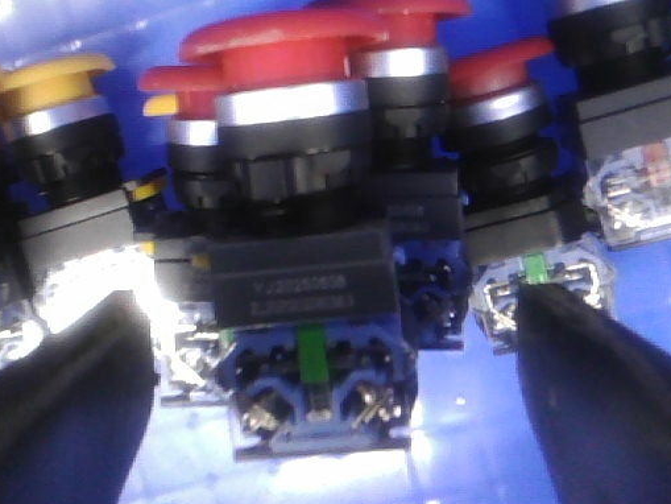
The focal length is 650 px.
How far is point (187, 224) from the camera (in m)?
0.143
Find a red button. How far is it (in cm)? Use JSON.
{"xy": [281, 46], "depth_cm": 10.3}
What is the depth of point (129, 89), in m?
0.194
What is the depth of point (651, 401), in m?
0.072
